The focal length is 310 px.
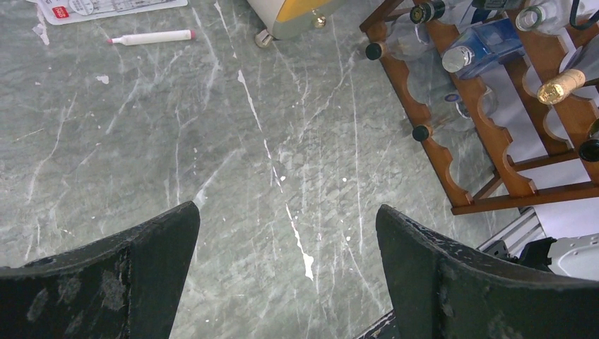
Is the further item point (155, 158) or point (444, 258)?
point (155, 158)

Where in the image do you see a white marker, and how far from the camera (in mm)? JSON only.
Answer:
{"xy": [152, 37], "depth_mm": 400}

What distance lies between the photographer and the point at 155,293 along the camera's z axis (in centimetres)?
10.5

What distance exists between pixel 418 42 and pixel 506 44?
0.174m

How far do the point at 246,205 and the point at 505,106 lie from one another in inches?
27.21

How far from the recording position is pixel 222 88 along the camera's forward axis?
439 mm

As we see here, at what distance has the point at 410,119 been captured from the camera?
0.618 m

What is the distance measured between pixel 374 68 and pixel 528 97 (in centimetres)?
32.5

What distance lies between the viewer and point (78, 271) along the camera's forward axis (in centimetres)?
6.8

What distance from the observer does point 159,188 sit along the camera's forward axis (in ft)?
1.209

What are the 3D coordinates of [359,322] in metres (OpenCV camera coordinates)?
(0.091, 0.227, 0.455)

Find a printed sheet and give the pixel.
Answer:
(107, 8)

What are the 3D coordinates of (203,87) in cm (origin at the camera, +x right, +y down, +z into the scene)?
(-13.4, -11.7, 42.6)

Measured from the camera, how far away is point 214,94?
0.432 meters

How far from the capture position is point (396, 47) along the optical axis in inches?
23.03

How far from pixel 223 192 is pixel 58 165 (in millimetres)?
182

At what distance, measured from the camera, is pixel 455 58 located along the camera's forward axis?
43.1 cm

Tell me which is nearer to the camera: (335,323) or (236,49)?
(335,323)

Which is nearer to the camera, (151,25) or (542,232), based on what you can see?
(151,25)
